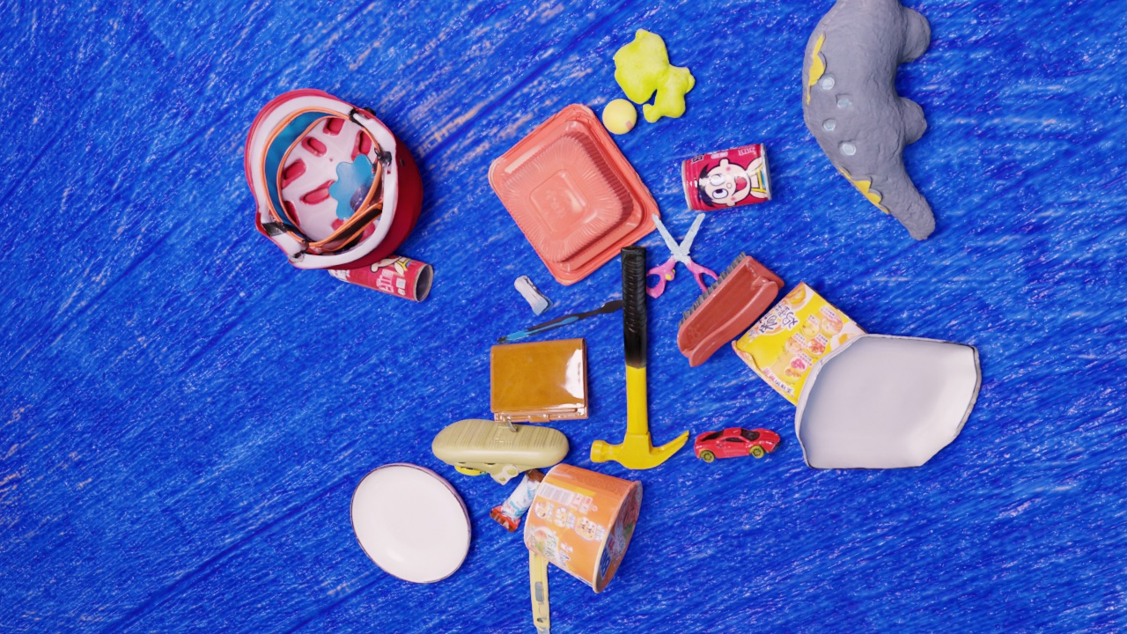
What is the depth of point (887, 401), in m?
0.872
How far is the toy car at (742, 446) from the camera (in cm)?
101.4
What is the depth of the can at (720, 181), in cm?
92.6
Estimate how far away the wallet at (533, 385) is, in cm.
106.2
